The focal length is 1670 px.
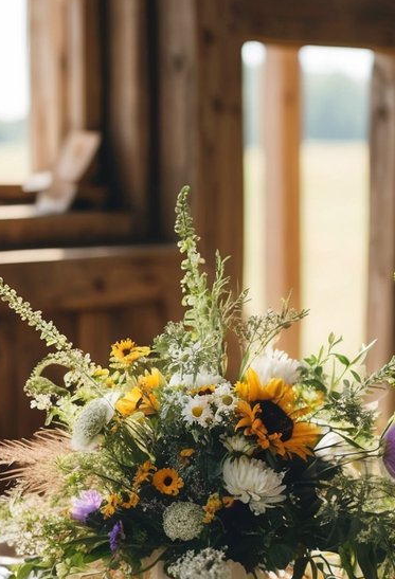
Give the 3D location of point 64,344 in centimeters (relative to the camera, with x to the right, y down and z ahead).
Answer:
(-15, 6, 193)

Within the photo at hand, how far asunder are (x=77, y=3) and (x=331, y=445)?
1.94 metres

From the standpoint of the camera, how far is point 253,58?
449 centimetres

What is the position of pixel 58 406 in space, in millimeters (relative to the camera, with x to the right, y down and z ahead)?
(-161, 136, 1932)

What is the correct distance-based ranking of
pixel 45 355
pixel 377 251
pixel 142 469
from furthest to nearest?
pixel 377 251 → pixel 45 355 → pixel 142 469

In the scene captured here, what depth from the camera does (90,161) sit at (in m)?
3.59

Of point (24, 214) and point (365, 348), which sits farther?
point (24, 214)

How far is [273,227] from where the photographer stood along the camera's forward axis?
4268mm

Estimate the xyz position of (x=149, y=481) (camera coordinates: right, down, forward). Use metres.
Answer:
(-0.05, 0.21, 1.81)

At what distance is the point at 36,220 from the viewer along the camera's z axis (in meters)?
3.48

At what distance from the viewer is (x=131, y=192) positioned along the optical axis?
3.65 m

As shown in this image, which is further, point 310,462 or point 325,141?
point 325,141

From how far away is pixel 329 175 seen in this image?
476 cm

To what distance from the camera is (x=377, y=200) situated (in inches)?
158

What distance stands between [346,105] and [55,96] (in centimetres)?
115

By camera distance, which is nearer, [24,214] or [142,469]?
[142,469]

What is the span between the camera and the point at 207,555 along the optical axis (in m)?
1.78

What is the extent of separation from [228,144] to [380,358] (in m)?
0.73

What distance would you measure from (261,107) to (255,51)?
32cm

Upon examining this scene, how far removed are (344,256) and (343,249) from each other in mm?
31

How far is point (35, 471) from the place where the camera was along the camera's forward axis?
6.25 ft

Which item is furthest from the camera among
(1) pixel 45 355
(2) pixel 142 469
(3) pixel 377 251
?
(3) pixel 377 251

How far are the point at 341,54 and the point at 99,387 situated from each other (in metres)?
2.49
